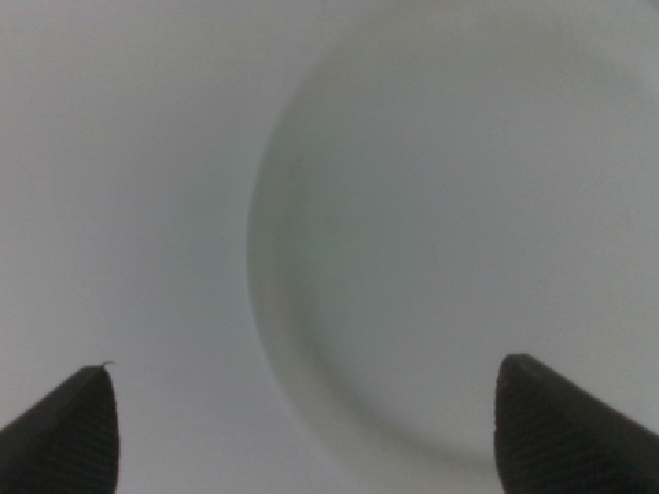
The z-distance from the camera to the white bowl at (492, 235) is 23 cm.
The lateral shift required before the jaws line up with the white bowl at (492, 235) is 7 cm right.
